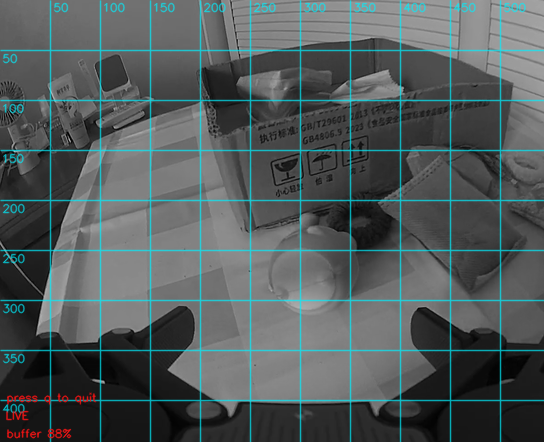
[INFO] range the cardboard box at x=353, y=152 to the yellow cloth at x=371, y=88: 17.0 cm
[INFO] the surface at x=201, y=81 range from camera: 31.8 cm
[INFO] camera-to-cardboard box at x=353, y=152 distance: 21.7 cm
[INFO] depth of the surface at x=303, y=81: 30.1 cm
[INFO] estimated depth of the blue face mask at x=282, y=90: 29.2 cm
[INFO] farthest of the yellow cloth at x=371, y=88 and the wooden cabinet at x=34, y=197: The wooden cabinet
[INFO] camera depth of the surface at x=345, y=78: 43.0 cm
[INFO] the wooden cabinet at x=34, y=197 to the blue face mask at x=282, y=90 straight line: 47.1 cm
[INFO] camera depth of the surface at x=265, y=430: 5.2 cm
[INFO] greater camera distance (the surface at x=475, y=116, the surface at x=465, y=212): The surface at x=475, y=116
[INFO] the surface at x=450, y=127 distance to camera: 22.5 cm
